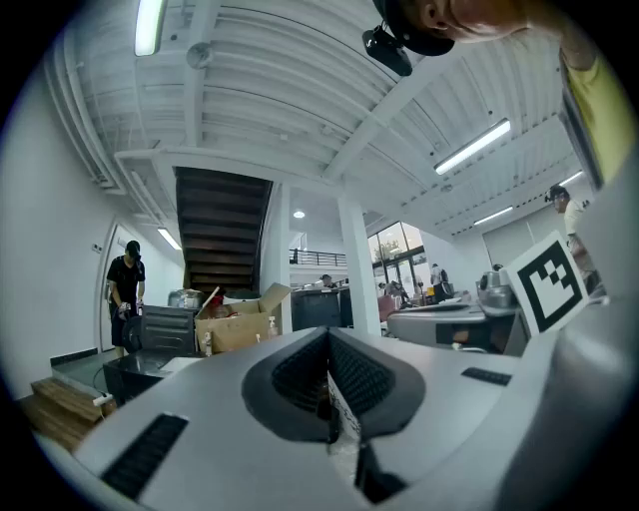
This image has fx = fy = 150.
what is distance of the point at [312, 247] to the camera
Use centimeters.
The point at [312, 247] sits about 728.9 centimeters away.
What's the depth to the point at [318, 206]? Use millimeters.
The camera is 6089 millimeters from the point at [318, 206].
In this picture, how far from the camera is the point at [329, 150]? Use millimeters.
1645 millimeters.
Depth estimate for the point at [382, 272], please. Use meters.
Its depth is about 7.612 meters.
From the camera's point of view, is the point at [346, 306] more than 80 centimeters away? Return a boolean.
true
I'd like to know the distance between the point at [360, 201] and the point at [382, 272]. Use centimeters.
About 616.8 centimeters.
